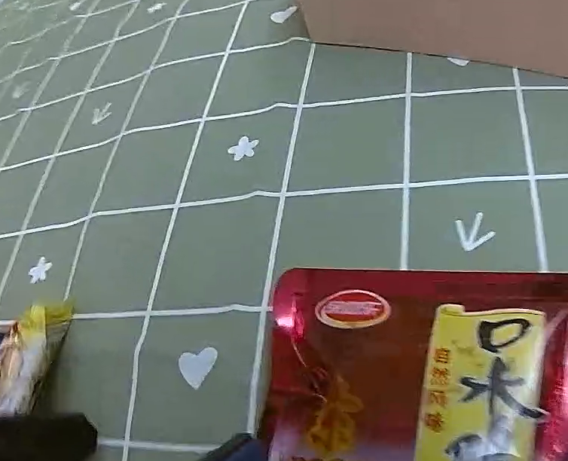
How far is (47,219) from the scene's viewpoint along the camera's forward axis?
10.48 inches

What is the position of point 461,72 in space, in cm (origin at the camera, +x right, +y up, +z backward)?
(7.5, 7.1, -23.2)

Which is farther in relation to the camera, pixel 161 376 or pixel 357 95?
pixel 357 95

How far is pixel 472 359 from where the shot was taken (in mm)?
122

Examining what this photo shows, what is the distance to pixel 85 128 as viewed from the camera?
299mm

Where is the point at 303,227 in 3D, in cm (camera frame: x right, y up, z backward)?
(0.7, 0.1, -20.9)

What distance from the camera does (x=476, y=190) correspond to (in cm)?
19.4

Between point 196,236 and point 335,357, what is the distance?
0.344 feet

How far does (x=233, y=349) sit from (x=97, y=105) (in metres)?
0.19

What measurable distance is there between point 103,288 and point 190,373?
0.205ft

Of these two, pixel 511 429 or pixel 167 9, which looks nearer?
pixel 511 429

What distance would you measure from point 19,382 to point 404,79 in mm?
195

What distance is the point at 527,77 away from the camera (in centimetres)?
21.9

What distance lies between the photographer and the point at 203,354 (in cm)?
19.2

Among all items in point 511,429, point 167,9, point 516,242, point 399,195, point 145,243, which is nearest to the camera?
point 511,429

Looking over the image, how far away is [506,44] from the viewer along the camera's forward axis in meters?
0.22

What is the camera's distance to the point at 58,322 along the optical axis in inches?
8.09
